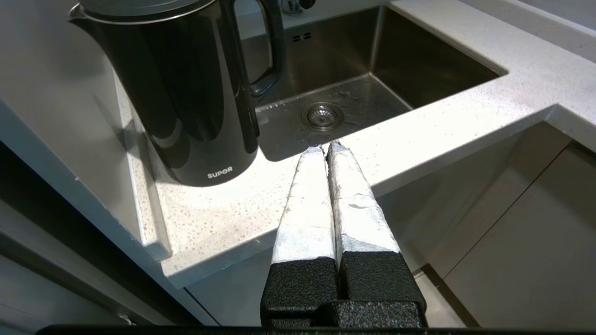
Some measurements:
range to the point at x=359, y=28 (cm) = 73.6
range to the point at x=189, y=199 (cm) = 38.3
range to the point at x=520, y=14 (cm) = 65.2
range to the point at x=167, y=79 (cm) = 26.2
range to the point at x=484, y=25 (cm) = 64.4
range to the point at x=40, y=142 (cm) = 19.8
